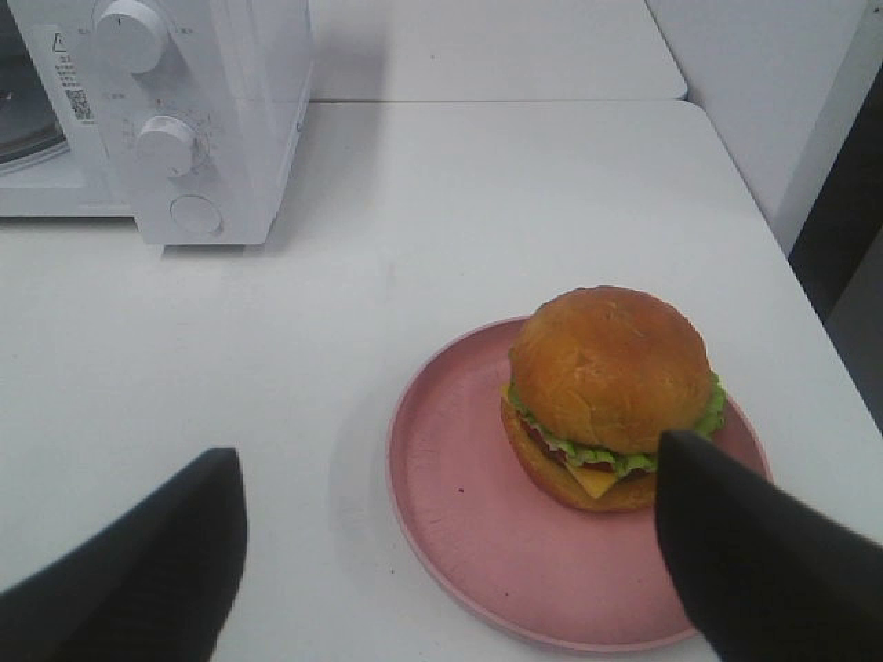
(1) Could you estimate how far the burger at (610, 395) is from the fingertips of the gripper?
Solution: 9.0 inches
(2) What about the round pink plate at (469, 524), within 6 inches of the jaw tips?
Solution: no
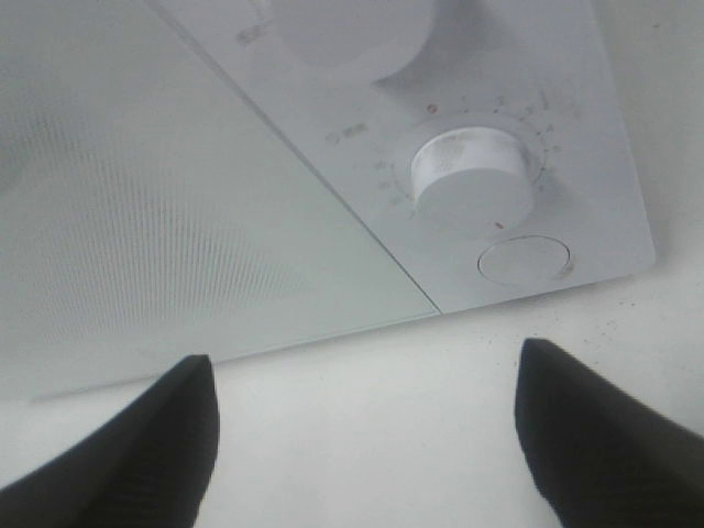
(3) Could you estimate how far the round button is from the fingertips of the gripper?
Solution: 4.9 inches
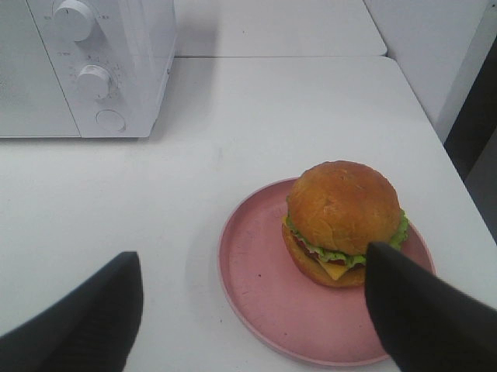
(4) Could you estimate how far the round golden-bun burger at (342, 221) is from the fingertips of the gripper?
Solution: 9.0 inches
